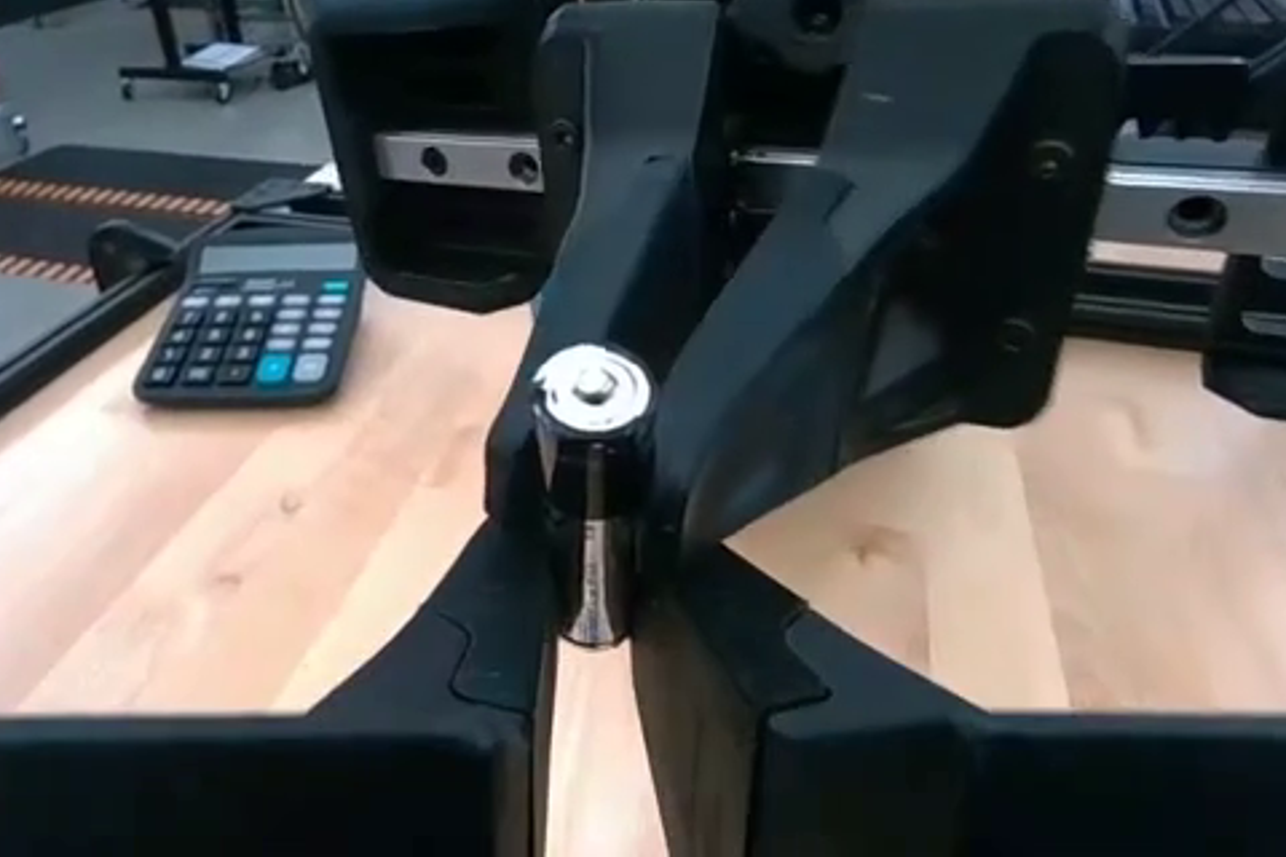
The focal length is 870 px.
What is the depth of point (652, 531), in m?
0.09
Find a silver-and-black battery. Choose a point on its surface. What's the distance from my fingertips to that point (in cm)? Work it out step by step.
Where the fingertips would meet: pixel (608, 537), depth: about 11.0 cm
Silver-and-black battery: pixel (593, 392), depth: about 8.5 cm
Ahead = object depth - fingertip depth = 8.5 - 11.0 = -2.5 cm
Right of the fingertips: about -0.4 cm
Down from the fingertips: about -1.8 cm
Total distance = sqrt(ahead^2 + right^2 + down^2) = sqrt((-2.5)^2 + (-0.4)^2 + (-1.8)^2) = 3.1 cm
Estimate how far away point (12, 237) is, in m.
2.95
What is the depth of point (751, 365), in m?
0.10
